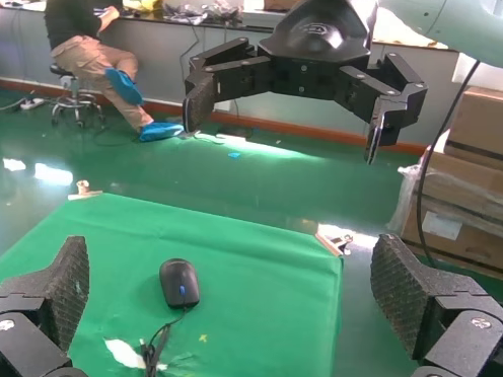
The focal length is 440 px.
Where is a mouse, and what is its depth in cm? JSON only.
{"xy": [176, 273], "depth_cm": 75.5}
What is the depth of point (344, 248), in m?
0.908
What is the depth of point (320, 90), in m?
0.336
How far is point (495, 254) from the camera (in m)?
2.036
